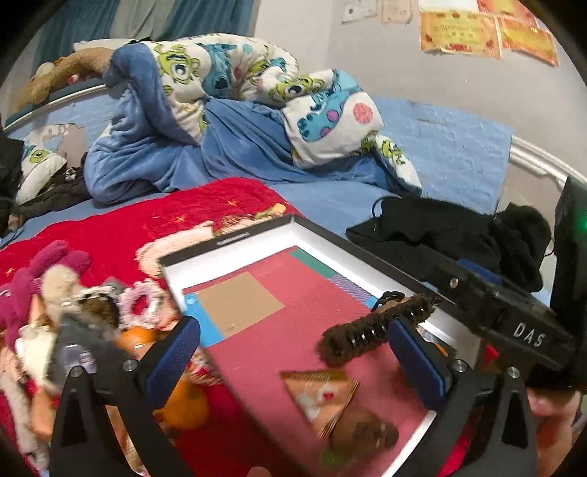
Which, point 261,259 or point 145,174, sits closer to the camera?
point 261,259

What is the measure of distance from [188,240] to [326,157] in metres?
0.552

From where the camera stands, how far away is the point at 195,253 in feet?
0.836

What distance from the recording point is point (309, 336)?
0.642 feet

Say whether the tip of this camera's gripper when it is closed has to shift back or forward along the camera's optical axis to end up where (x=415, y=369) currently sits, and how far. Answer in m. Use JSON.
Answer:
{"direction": "back", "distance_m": 0.056}

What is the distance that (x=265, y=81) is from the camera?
70.7 cm

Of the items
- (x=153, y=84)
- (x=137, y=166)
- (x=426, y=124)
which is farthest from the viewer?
(x=426, y=124)

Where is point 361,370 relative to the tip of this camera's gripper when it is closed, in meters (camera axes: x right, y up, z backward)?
(0.058, -0.067, -0.035)

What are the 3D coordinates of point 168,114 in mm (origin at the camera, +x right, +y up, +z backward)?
(-352, 381, -471)

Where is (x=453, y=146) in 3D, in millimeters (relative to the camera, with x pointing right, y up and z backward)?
(580, 377, -597)

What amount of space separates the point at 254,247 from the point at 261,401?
20.2 centimetres

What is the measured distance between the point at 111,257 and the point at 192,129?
0.477 metres

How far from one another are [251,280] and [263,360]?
0.107 m

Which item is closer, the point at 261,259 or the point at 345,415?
the point at 345,415

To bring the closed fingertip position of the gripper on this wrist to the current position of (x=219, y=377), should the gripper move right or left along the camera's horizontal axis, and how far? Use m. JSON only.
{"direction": "left", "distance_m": 0.061}

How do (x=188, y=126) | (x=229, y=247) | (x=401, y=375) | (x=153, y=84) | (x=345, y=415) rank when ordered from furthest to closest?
(x=188, y=126)
(x=153, y=84)
(x=229, y=247)
(x=401, y=375)
(x=345, y=415)

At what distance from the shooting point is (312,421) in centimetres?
12.0

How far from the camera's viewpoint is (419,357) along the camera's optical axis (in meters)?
0.073

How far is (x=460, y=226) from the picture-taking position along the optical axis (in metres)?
0.311

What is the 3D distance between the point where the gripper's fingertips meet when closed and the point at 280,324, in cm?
8.5

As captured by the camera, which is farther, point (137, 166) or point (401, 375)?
point (137, 166)

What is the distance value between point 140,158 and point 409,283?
27.90 inches

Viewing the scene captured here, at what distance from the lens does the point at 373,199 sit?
620mm

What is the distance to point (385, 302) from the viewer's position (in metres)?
0.202

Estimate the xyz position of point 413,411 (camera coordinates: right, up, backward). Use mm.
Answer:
(97, -130, -126)

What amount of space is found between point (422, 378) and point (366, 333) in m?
0.099

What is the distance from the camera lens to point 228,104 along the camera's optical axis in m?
0.632
